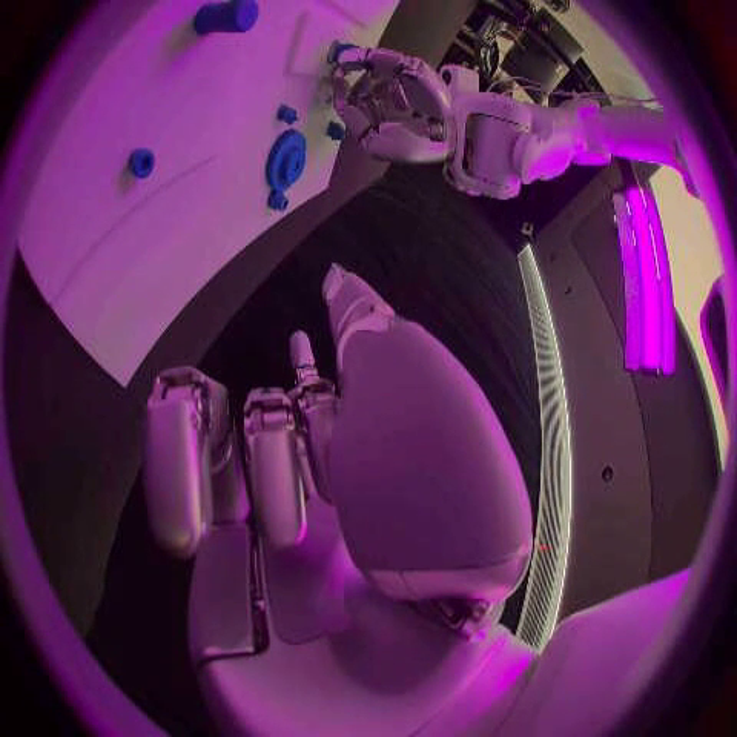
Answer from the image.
1. how about the surface at (x=542, y=355), is it farther than 100 centimeters from the camera
(a) No (b) Yes
(b) Yes
2. How far does the surface at (x=525, y=399) lie from the point of view of this shot?
(a) 52.0 centimeters (b) 110.7 centimeters
(b) 110.7 centimeters
3. The surface at (x=545, y=409) vs the surface at (x=185, y=337): is the first one nearer the camera?
(a) Yes (b) No
(b) No
4. the surface at (x=201, y=329) further than 12 centimeters from cam
(a) No (b) Yes
(b) Yes
5. So how far away from us is the surface at (x=280, y=254) in this picture?
(a) 33.7 centimeters (b) 17.0 centimeters
(a) 33.7 centimeters
6. What's the camera's distance to the surface at (x=458, y=226)?
(a) 404.5 centimeters (b) 246.6 centimeters (c) 150.3 centimeters (d) 663.4 centimeters
(c) 150.3 centimeters
